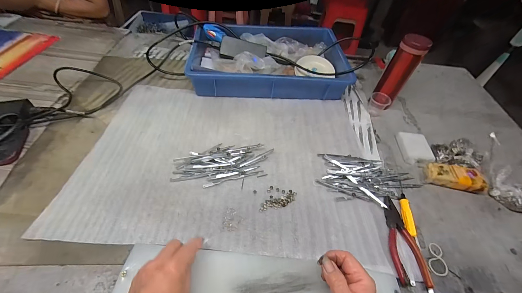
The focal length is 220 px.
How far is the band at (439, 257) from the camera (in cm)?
37.8
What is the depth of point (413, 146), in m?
0.527
